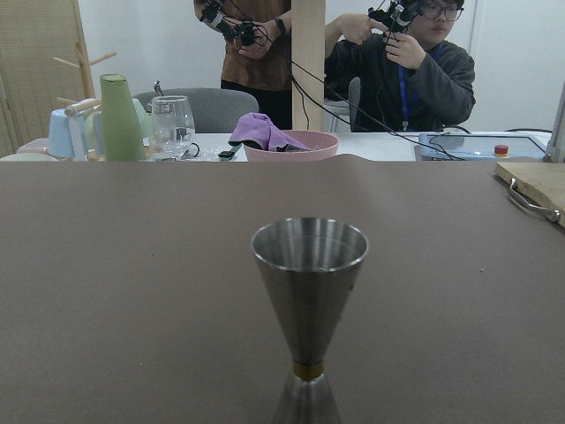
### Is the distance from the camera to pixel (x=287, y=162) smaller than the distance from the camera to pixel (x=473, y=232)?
No.

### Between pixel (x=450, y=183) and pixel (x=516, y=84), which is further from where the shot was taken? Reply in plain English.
Of pixel (x=516, y=84) and pixel (x=450, y=183), the camera is farther from pixel (x=516, y=84).

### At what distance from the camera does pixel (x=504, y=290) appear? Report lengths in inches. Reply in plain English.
Pixel (x=504, y=290) has a depth from the camera of 13.2 inches.

